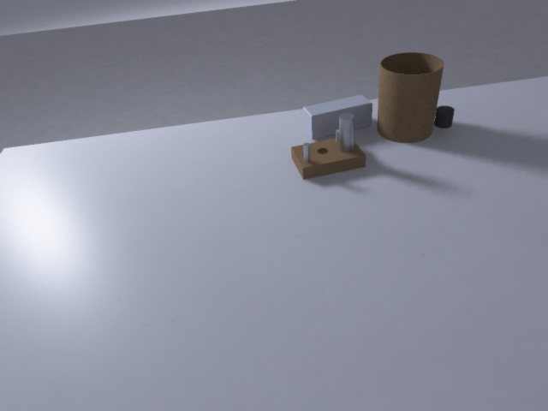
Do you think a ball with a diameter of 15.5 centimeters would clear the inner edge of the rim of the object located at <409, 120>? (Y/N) N.
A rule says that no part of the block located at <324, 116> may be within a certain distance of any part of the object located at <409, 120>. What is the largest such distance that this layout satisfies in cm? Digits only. 0.7
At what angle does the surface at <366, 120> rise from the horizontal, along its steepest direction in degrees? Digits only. 90
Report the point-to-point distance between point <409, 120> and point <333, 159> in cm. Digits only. 11.3
